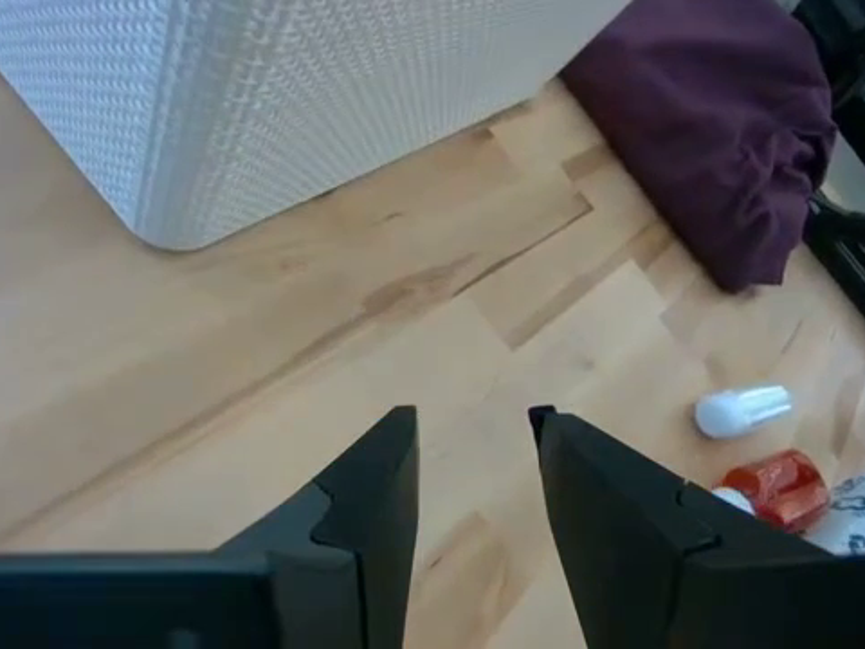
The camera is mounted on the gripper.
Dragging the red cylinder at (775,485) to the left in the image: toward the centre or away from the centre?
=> toward the centre
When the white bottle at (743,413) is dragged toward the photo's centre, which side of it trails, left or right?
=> right
